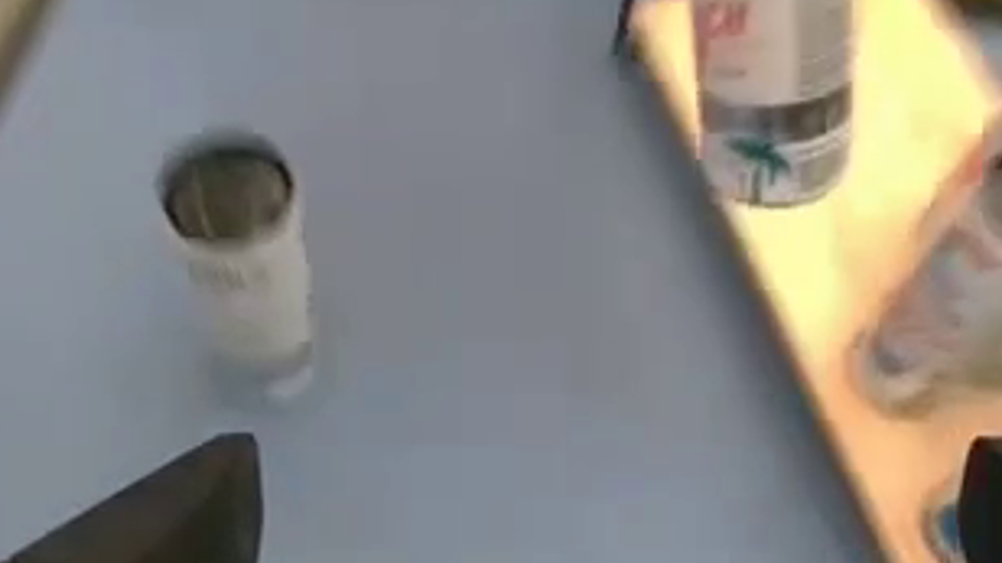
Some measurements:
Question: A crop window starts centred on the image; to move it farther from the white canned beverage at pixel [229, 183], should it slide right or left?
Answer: right

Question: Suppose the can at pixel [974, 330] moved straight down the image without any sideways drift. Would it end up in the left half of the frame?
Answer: no

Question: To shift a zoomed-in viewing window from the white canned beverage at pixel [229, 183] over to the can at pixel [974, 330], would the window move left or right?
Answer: right

